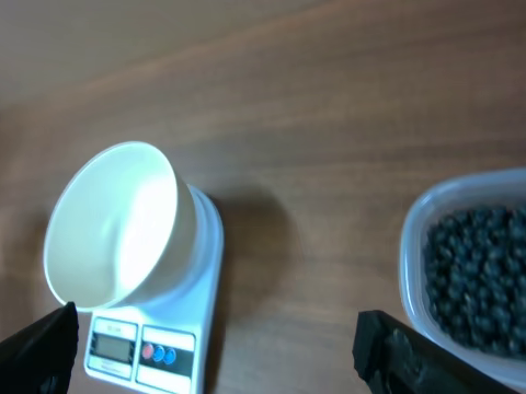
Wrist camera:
<question>up or down in the cam view to aim at the white scale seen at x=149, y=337
A: down B: up</question>
<answer>A</answer>
<question>distance camera the white scale
A: 357 millimetres B: 666 millimetres</question>
<answer>A</answer>
<question>how far sideways is the white scale from the tool tip
A: right: 74 millimetres B: left: 74 millimetres</question>
<answer>B</answer>
